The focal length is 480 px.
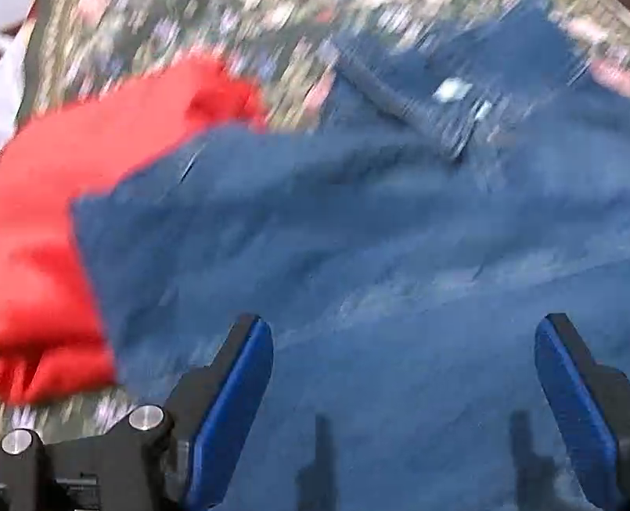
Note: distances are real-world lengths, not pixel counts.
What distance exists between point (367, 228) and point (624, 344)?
0.143m

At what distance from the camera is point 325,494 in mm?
180

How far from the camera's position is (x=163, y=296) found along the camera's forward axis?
22.9 cm

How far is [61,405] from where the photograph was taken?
0.251 m

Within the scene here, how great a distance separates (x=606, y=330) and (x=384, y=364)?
0.102 meters

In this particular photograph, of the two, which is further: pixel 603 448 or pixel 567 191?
pixel 567 191

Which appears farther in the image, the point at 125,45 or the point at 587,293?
the point at 125,45

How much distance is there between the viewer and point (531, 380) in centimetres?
18.3

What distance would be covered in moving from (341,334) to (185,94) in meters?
0.210

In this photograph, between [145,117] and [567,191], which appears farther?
[145,117]

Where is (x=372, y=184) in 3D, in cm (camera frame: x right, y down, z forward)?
(3.3, -4.0, 27.0)

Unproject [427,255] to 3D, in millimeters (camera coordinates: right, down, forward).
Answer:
(56, 0, 237)

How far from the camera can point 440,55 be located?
32.6 cm

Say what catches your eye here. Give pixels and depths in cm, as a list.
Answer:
- folded red garment [52, 244]: 24.3 cm
- blue denim jacket [480, 259]: 23.0 cm

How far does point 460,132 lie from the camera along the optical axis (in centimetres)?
28.3

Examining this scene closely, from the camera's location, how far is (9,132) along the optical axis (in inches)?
16.92

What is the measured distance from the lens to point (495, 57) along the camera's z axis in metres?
0.326

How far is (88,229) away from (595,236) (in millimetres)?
264
